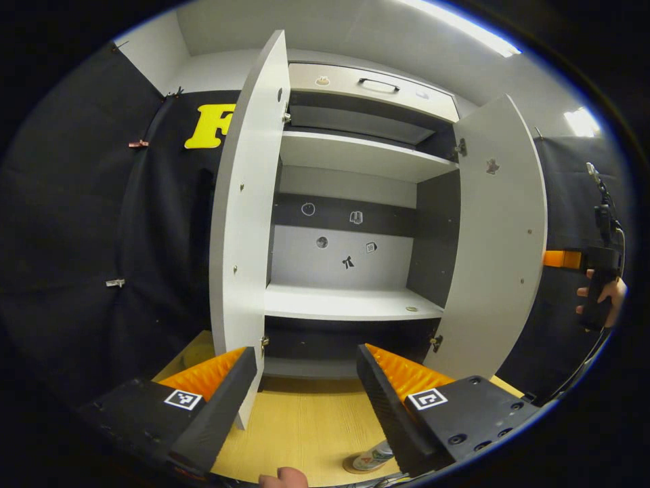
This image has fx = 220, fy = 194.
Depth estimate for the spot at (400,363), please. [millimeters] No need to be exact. 109
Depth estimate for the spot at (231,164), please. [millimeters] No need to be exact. 181
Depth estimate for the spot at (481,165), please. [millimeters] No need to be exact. 391
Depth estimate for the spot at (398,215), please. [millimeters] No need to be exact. 761
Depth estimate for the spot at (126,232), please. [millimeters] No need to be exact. 646
